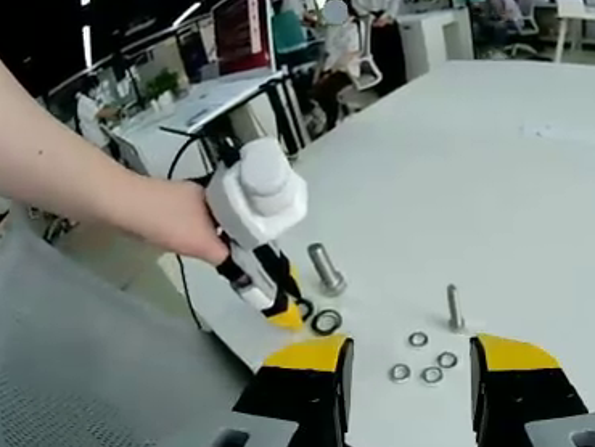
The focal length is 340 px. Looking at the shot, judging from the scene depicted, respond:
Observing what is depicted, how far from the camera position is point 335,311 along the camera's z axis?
0.37 metres

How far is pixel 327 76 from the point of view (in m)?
2.53

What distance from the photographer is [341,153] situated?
69.7 cm

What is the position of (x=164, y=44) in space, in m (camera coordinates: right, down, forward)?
(-2.187, -2.525, 4.352)

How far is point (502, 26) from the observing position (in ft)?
10.31

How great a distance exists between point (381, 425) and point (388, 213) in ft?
1.00

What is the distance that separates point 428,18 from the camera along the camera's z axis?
294.8 cm

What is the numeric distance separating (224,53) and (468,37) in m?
3.49

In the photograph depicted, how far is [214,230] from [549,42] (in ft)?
16.32

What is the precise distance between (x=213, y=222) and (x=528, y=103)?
2.357 ft

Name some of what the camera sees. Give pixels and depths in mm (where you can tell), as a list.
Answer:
- thick stud (324,267): 382 mm
- black washer (327,322): 362 mm
- mesh chair (66,414)

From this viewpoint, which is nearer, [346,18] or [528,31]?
[346,18]

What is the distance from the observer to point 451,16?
3080mm

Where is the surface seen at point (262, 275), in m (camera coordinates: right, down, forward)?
(-0.033, 0.048, 0.315)

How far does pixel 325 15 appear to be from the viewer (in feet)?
7.98

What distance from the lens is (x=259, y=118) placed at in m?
2.26

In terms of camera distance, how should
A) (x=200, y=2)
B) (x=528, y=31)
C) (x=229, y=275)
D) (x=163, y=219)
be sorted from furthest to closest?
(x=200, y=2), (x=528, y=31), (x=229, y=275), (x=163, y=219)

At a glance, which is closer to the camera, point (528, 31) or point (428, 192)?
point (428, 192)
